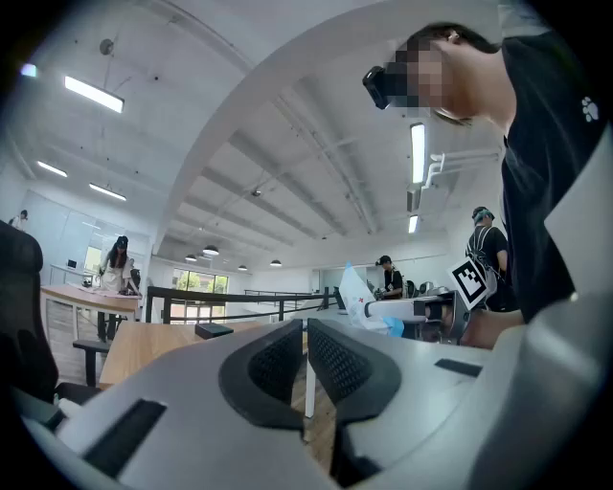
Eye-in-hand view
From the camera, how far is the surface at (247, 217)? about 543 cm
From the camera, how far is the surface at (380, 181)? about 315 cm
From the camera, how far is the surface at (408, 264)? about 500 cm
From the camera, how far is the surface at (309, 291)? about 697 cm
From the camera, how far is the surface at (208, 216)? about 493 cm
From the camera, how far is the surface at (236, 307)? about 748 cm
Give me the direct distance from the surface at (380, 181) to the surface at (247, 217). about 474 cm
